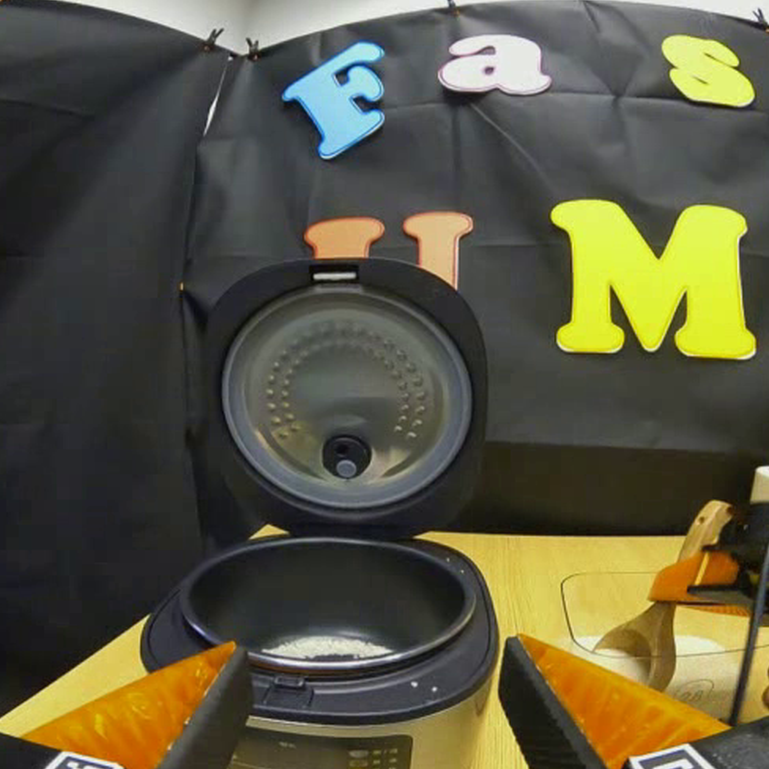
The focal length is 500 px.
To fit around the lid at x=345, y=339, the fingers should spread 20cm.
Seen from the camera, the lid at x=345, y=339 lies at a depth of 35cm.
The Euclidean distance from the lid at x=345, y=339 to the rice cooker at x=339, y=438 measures 9cm.
